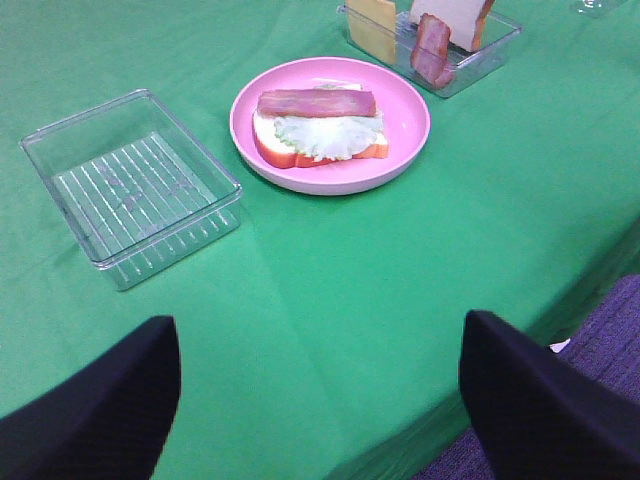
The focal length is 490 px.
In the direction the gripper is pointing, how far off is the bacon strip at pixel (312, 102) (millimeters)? 443 mm
